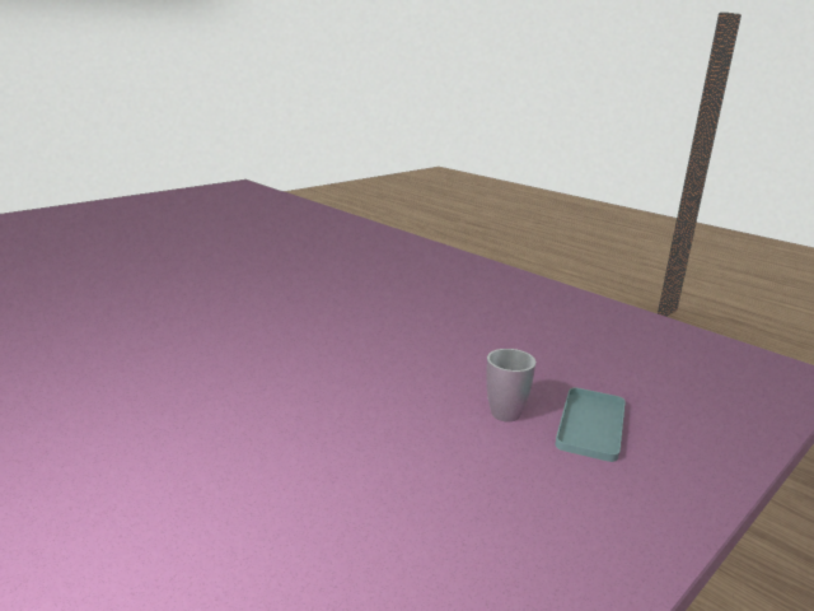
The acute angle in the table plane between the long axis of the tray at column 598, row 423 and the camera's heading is 20 degrees.
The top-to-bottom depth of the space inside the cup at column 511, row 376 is 6.8 centimeters.
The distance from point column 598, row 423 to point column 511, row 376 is 13.2 centimeters.
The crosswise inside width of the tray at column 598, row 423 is 6.6 centimeters.
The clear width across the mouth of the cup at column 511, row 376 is 5.2 centimeters.
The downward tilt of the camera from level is 23 degrees.
